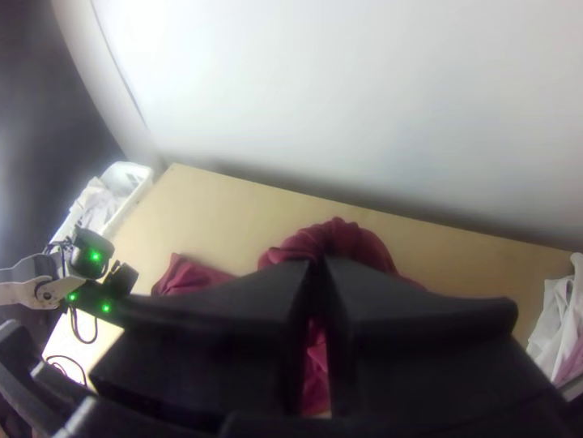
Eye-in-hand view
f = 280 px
the cloth seen at column 344, row 237 distance from viewpoint (m): 0.114
further back: the point at column 129, row 45 or the point at column 514, row 105: point at column 129, row 45
the point at column 407, row 144 camera range (m): 0.511
the point at column 253, row 173 distance from viewpoint (m): 0.872
the point at column 335, row 21/the point at column 359, row 127 closer to camera: point at column 335, row 21
range to the point at column 170, row 259 (m): 0.578
real distance the cloth seen at column 344, row 237 to the point at column 170, row 259 (m): 0.556
est. distance the point at column 253, row 173 to the point at column 514, row 105 (m): 0.739
